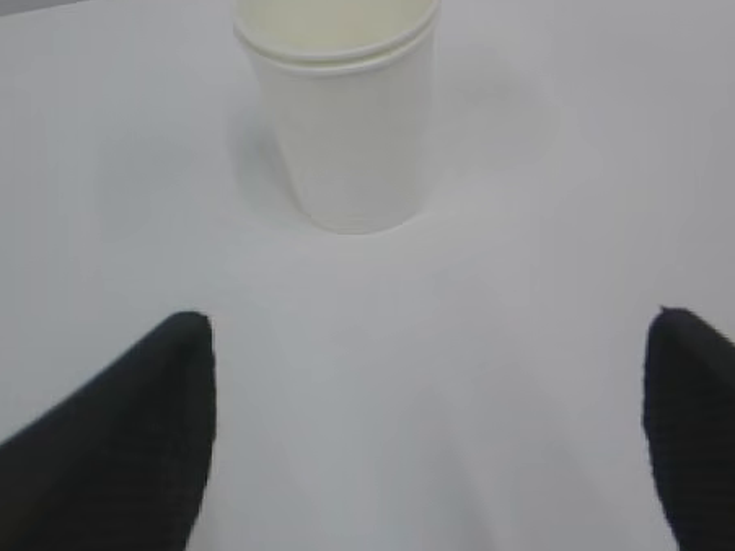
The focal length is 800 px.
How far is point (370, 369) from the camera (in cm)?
26.0
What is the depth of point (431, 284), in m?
0.28
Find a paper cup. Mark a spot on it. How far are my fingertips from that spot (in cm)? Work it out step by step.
Where the fingertips would meet: at (430, 370), depth ≈ 12.0 cm
Paper cup: at (334, 23), depth ≈ 29.2 cm
Forward = object depth − fingertip depth = 29.2 − 12.0 = 17.2 cm
Right of the fingertips ≈ -3.2 cm
Down from the fingertips ≈ -8.1 cm
Straight-line distance = √(forward² + right² + down²) = √(17.2² + (-3.2)² + (-8.1)²) = 19.3 cm
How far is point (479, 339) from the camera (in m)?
0.27
